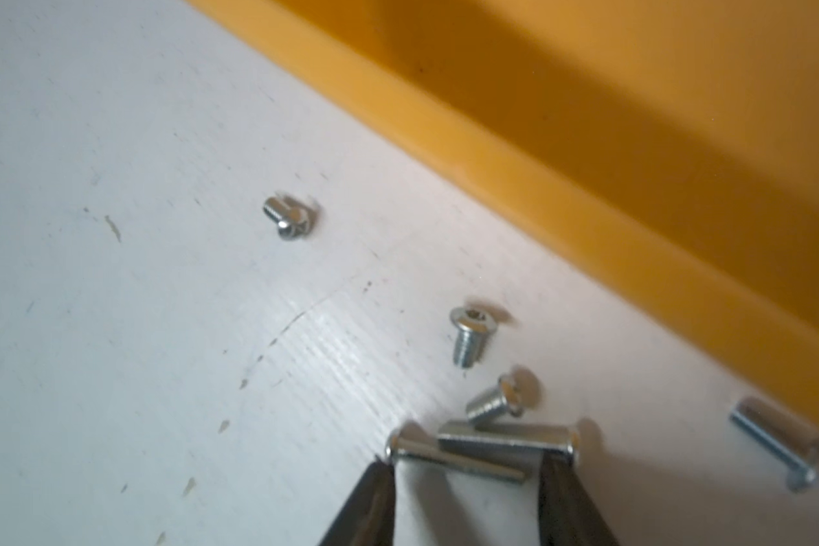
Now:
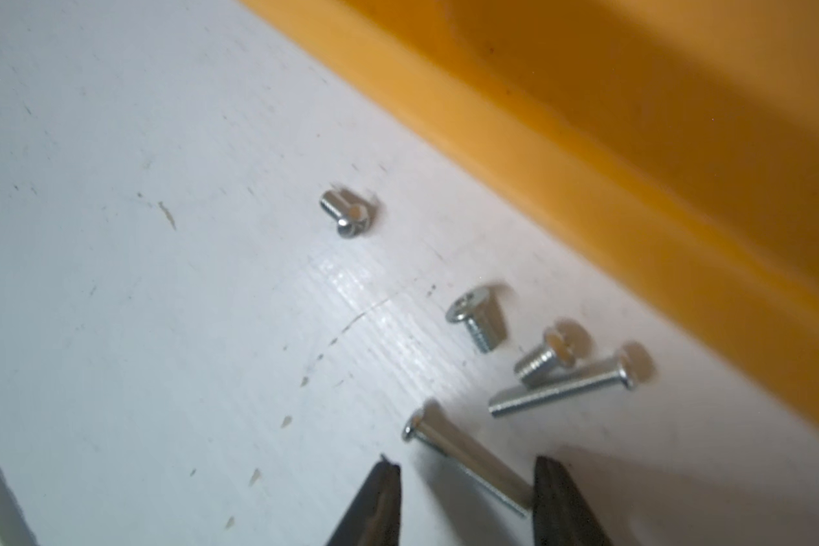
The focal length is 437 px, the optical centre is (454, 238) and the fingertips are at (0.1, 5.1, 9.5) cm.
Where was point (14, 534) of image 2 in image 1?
out of view
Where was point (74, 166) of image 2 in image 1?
[20, 184]
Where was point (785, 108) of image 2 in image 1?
[663, 114]
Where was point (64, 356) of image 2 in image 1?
out of view
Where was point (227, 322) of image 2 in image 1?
[167, 330]
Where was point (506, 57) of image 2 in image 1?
[433, 76]
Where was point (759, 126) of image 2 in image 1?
[644, 129]
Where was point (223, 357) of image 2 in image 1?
[161, 365]
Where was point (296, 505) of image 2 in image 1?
[231, 512]
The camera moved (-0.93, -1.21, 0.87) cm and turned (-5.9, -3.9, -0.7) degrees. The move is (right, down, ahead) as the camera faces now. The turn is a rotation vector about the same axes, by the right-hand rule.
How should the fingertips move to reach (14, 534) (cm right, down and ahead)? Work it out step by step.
Same point in image 1: out of view, so can't triangulate
Estimated depth ≈ 15.5 cm
Right of the camera ≈ -15.7 cm
Down from the camera ≈ 9.8 cm
From the fingertips = (right, down, depth) - fingertips = (-15.7, 9.8, 15.5) - (0.1, 5.1, 9.5) = (-15.8, 4.7, 6.0) cm
Is that point where the fingertips would close? no
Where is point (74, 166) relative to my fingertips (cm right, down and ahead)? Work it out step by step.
Same point in image 1: (20, 184)
Lens distortion: small
Corrected for the turn = (20, 184) rotated by (5.9, 3.9, 0.7) degrees = (69, 137)
Shift in y = 137 - 166 = -29 px
Pixels from centre = 137 - 238 = -101 px
Depth = (focal length · move down - pixels from centre · move ahead) / shift = (437 · (-1.21) - (-101) · 0.87) / (-29) = (-528.77 - (-87.87)) / (-29) = -440.9 / (-29) = 15.2 cm
Right of the camera = (x - centre x) · depth / focal length = (74 - 454) · 15.2 / 437 = -13.2 cm
Down from the camera = (y - centre y) · depth / focal length = (166 - 238) · 15.2 / 437 = -2.5 cm
From the fingertips = (right, down, depth) - fingertips = (-13.2, -2.5, 15.2) - (0.1, 5.1, 9.5) = (-13.3, -7.6, 5.7) cm
Is that point where the fingertips would close? no
